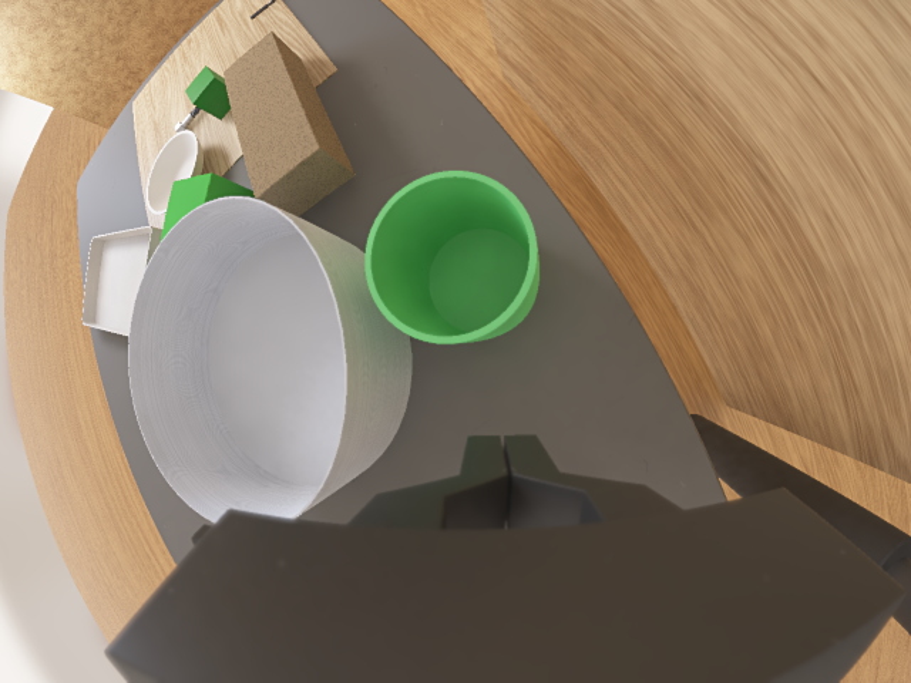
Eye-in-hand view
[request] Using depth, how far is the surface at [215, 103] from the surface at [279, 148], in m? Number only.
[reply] 0.186
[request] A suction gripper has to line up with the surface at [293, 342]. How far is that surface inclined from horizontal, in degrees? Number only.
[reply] 0
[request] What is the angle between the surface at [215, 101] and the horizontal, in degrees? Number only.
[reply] 90
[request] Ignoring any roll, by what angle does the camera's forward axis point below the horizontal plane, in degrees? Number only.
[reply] 76
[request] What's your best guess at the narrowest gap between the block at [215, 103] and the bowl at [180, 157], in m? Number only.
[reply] 0.027
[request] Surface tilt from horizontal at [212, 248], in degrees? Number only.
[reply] 89
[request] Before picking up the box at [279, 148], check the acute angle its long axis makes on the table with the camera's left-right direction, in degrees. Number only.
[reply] 63
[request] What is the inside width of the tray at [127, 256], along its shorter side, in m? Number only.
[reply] 0.124
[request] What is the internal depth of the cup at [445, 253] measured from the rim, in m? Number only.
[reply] 0.086
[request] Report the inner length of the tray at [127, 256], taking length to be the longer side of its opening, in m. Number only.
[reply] 0.197
